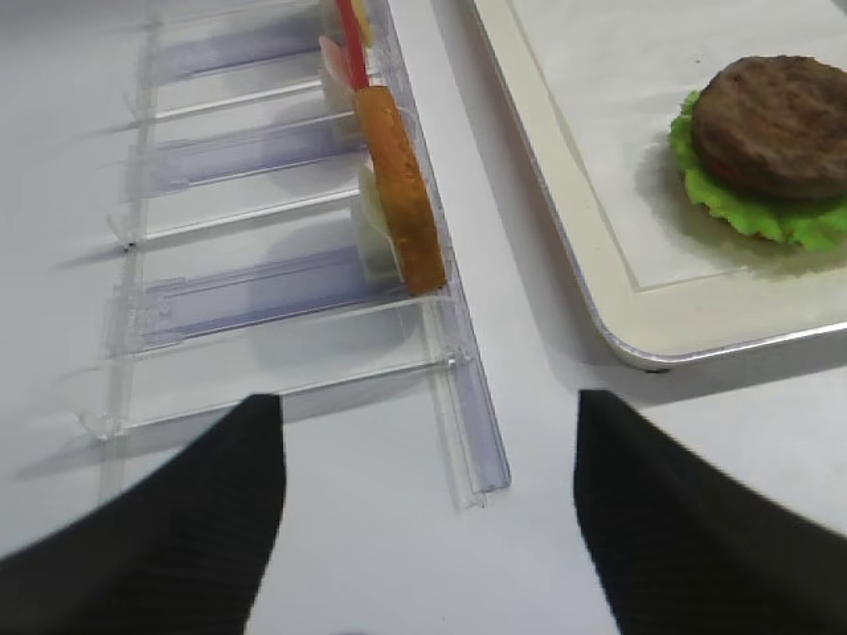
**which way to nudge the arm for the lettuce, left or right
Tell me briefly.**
My answer: right.

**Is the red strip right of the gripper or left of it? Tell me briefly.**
The red strip? left.

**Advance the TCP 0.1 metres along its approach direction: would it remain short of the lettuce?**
yes

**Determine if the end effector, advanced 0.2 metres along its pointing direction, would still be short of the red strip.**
yes

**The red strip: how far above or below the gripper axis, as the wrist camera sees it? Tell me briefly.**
Looks like 0.056 metres up.

